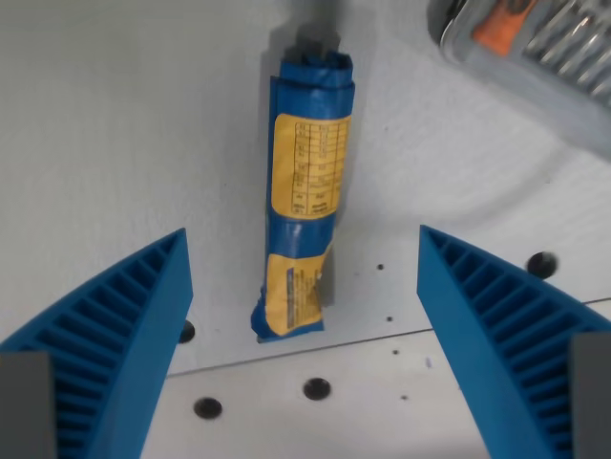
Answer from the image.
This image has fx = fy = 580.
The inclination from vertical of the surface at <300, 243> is 84°.
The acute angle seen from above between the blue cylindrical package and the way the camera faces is 8°.
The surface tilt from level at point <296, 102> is 24°.
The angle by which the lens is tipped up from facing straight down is 27°.
